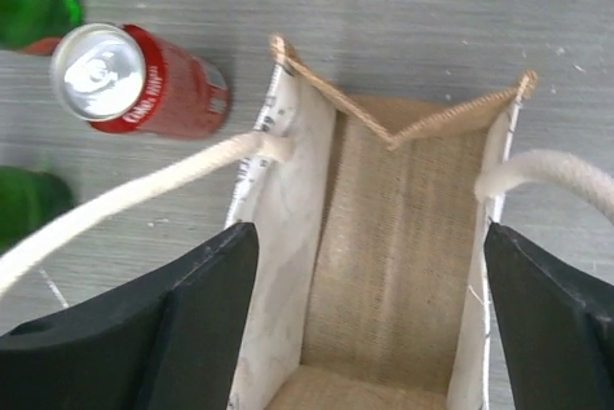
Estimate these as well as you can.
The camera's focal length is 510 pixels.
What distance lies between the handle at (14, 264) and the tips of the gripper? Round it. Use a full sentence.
The gap from the gripper tips to the handle at (14, 264) is around 14 cm.
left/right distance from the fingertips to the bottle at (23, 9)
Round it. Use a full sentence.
The arm's lateral step to align the jaws with the bottle at (23, 9) is 24 cm left.
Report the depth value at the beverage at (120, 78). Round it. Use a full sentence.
The estimated depth of the beverage at (120, 78) from the camera is 28 cm.
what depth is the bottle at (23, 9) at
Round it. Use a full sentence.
Relative to the camera, the bottle at (23, 9) sits at a depth of 34 cm.
